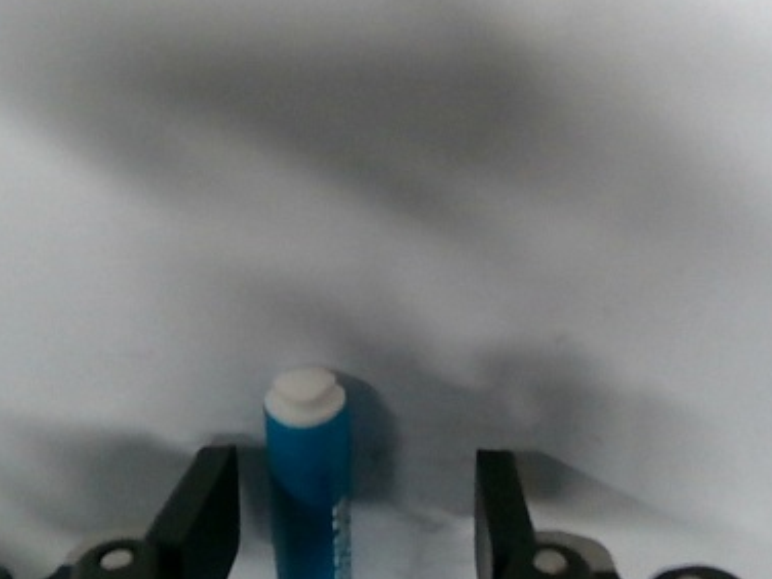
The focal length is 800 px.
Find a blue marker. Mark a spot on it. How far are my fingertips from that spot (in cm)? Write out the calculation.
Where the fingertips would meet: pixel (361, 496), depth ~ 16.4 cm
Blue marker: pixel (313, 532), depth ~ 15.1 cm
Forward = object depth - fingertip depth = 15.1 - 16.4 = -1.3 cm
Right of the fingertips ~ -0.8 cm
Down from the fingertips ~ 0.2 cm
Straight-line distance = sqrt(forward**2 + right**2 + down**2) = sqrt((-1.3)**2 + (-0.8)**2 + 0.2**2) = 1.5 cm
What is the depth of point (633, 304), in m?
0.152
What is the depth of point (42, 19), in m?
0.135
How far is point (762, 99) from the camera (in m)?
0.140
